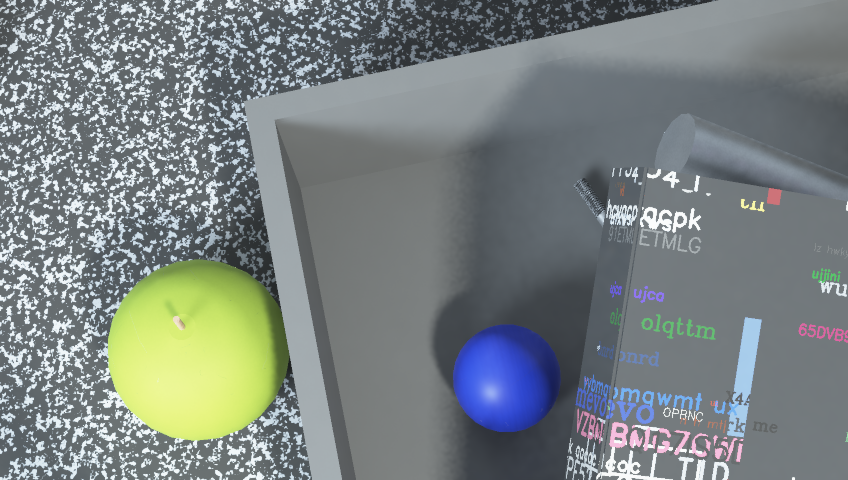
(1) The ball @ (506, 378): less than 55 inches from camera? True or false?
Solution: True
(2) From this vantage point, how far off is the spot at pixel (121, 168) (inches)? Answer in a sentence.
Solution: Seen from the camera, the spot at pixel (121, 168) lies at a depth of 26.1 inches.
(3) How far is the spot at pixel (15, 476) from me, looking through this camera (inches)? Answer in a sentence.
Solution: From the viewpoint of this photo, the spot at pixel (15, 476) is 24.5 inches away.
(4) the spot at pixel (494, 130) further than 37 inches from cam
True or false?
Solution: False
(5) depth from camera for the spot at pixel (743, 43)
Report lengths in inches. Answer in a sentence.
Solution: Relative to the camera, the spot at pixel (743, 43) sits at a depth of 23.9 inches.
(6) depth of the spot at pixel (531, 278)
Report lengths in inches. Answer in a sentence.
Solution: Relative to the camera, the spot at pixel (531, 278) sits at a depth of 25.0 inches.
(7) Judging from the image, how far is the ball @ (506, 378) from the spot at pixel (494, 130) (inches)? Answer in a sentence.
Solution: The direct distance between the ball @ (506, 378) and the spot at pixel (494, 130) works out to 4.4 inches.
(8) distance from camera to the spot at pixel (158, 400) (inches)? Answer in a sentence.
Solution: The distance between the camera and the spot at pixel (158, 400) comes out to 22.6 inches.
